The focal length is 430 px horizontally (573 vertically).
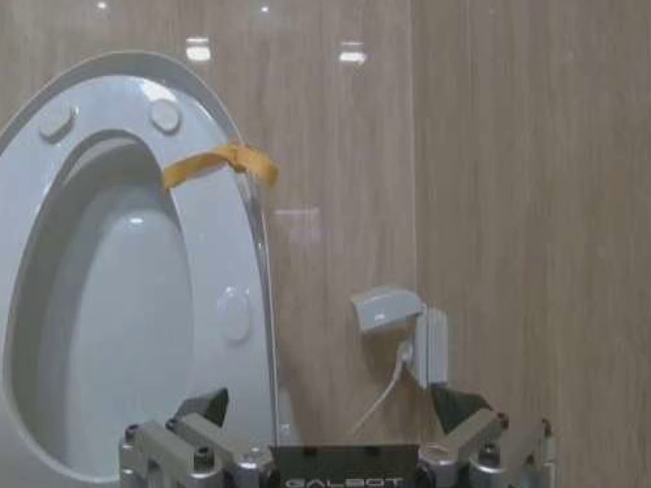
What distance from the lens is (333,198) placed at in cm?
80.3

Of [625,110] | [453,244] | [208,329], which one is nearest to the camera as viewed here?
[625,110]

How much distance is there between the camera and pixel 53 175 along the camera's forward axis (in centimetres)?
48.1

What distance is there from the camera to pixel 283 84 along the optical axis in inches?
32.26

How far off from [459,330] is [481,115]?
26.4 cm

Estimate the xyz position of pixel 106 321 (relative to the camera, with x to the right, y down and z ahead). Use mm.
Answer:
(-268, 71, 509)

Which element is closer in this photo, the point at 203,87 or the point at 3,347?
the point at 3,347

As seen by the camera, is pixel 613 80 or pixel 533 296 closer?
pixel 613 80

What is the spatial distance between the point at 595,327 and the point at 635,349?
0.152ft

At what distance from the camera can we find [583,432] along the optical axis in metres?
0.42

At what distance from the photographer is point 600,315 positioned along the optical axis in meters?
0.40

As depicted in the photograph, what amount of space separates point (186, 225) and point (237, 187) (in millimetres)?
66

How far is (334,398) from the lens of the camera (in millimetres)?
778

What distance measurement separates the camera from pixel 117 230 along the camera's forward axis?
529 millimetres

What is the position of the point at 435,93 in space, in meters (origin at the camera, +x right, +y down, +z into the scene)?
(0.199, -0.205, 0.783)

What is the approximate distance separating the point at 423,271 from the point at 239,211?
0.44m

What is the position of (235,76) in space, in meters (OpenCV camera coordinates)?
(-0.173, -0.239, 0.814)

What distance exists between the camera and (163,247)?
52.8 centimetres

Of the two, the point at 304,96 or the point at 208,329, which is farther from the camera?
the point at 304,96

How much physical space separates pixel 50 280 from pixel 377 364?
0.53m

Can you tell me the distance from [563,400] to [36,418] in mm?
573

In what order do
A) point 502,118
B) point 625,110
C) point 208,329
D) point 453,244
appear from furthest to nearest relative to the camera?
point 453,244 > point 502,118 > point 208,329 > point 625,110

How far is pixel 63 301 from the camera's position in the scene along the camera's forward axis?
495mm
